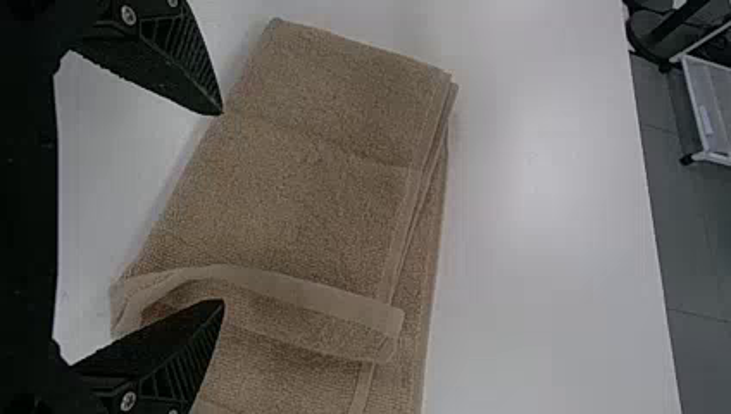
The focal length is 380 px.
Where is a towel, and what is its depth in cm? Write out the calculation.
Location: (295, 233)
Edge pixels: (165, 207), (438, 238)
Size in the image = √((438 − 165)² + (238 − 207)²) = 275 px
Actual size ≈ 20.0 cm
Depth = focal length × actual size / size in the image = 380 × 20.0 / 275 = 27.6 cm
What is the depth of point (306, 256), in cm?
26.5
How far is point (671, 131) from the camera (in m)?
1.64
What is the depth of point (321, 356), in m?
0.24
